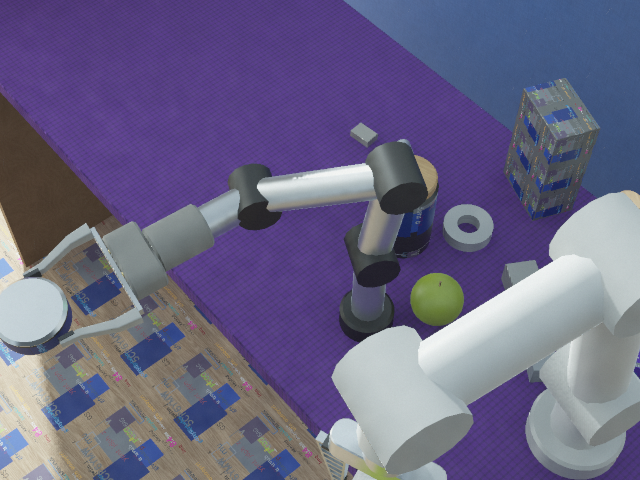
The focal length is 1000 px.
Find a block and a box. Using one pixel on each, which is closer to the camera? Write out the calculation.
Block: at (364, 135), depth ≈ 151.6 cm
Box: at (550, 148), depth ≈ 132.1 cm
Comparison: 132.1 < 151.6
Answer: box
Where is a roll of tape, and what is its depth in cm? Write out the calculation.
Pixel: (472, 218)
Edges: (443, 222), (491, 233)
Apparent size = √((491 − 443)² + (233 − 222)²) = 49 px
Physical size ≈ 6.8 cm
Distance from the camera = focal length × physical size ÷ apparent size = 1000 × 6.8 ÷ 49 = 138.8 cm
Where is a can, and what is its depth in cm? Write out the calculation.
Pixel: (33, 315)
Edges: (36, 277), (36, 354)
Apparent size = 354 − 277 = 77 px
Physical size ≈ 8.7 cm
Distance from the camera = focal length × physical size ÷ apparent size = 1000 × 8.7 ÷ 77 = 113.0 cm
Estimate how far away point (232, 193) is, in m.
1.188
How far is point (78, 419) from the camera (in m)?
2.102
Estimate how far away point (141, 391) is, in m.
2.141
